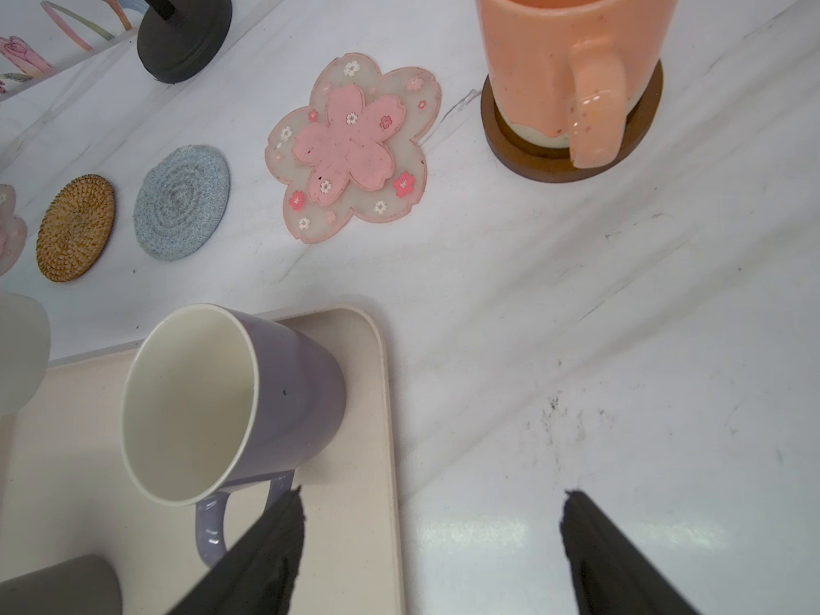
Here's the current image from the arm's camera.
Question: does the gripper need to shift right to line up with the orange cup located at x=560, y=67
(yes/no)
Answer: Yes.

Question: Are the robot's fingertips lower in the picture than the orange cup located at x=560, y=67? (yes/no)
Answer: Yes.

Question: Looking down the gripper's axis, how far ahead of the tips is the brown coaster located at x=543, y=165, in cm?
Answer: Approximately 17.7 cm.

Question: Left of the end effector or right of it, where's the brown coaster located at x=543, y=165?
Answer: Right, that's it.

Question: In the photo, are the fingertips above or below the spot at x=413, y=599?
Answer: The fingertips appear above the spot at x=413, y=599 in the photo.

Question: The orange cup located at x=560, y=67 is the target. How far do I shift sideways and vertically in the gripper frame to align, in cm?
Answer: Go 5.9 cm right and 10.3 cm up.

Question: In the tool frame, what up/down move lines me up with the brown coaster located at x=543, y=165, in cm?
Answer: It's 5.9 cm up in the gripper's frame.

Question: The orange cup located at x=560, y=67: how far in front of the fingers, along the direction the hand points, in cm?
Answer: About 12.2 cm along the axis.

